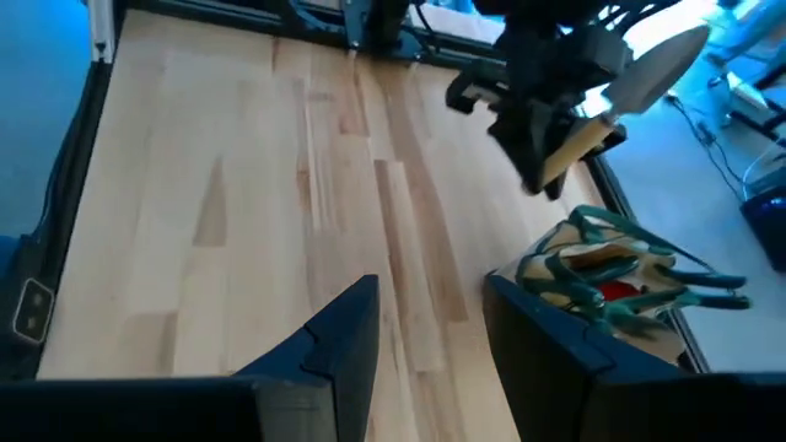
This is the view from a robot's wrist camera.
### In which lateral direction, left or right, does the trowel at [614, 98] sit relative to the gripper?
I'm going with right.

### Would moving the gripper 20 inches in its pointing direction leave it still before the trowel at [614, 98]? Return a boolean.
false

